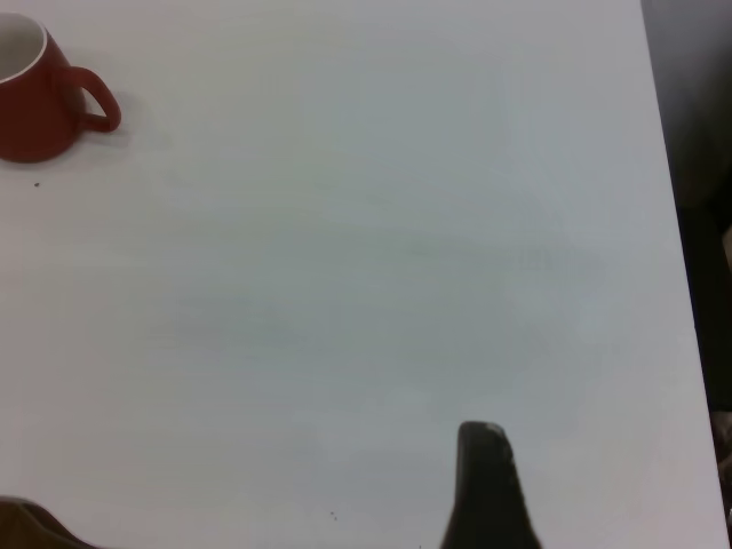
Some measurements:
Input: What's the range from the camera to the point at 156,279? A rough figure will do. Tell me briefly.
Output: Roughly 530mm.
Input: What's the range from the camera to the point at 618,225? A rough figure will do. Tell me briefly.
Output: Roughly 557mm.
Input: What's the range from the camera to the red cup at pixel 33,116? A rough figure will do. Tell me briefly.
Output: Roughly 533mm.
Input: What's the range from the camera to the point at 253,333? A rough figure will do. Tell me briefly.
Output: Roughly 509mm.
